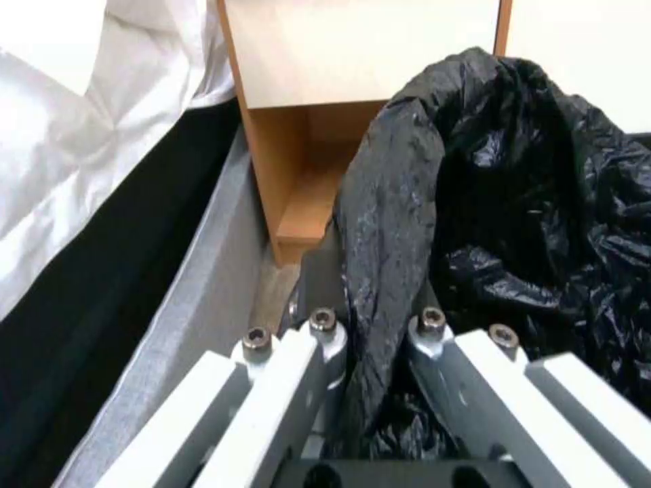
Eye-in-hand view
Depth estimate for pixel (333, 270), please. 11.4 cm.
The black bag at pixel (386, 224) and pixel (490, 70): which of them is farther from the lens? Pixel (490, 70).
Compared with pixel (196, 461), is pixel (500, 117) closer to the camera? No.
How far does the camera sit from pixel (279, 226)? 70.4 cm.
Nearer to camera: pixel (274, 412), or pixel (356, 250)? Pixel (274, 412).
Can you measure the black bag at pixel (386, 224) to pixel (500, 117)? 8.9 cm.
